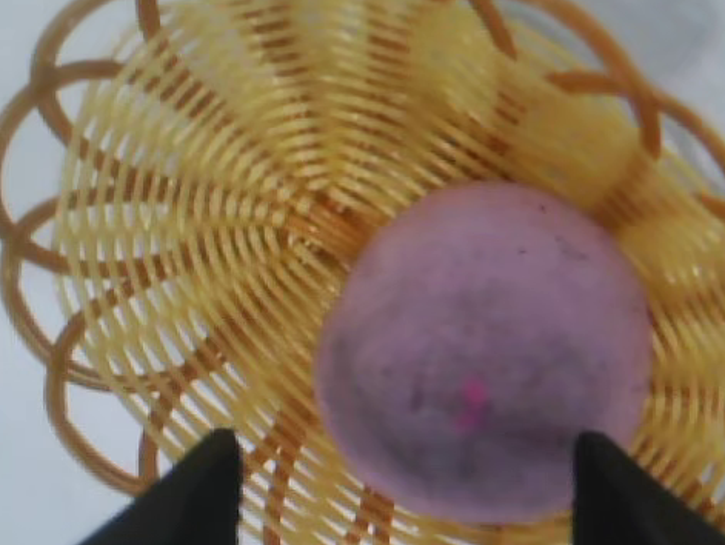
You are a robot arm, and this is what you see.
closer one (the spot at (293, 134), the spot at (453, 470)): the spot at (453, 470)
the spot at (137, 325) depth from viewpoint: 168 millimeters
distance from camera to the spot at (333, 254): 171 millimeters
